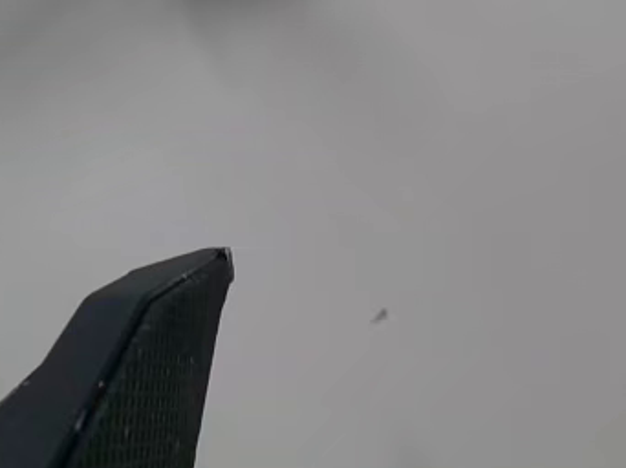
Q: Pixel (x=15, y=214) and pixel (x=161, y=362): which of them is farther from the lens?
A: pixel (x=15, y=214)
Q: Depth reading at pixel (x=88, y=430) (inches)?
A: 2.5
Q: I want to know how far pixel (x=75, y=372) is from the camera. (Unit: inches)
A: 2.8
Q: camera to pixel (x=129, y=293) distance pls
(Unit: inches)
A: 3.3
Q: Please tell me the depth of pixel (x=86, y=348) as seen from the camera. (Unit: inches)
A: 2.9
Q: I need the actual distance from pixel (x=129, y=293) to pixel (x=88, y=430), not the on-screen one. (Unit: inches)
A: 0.8
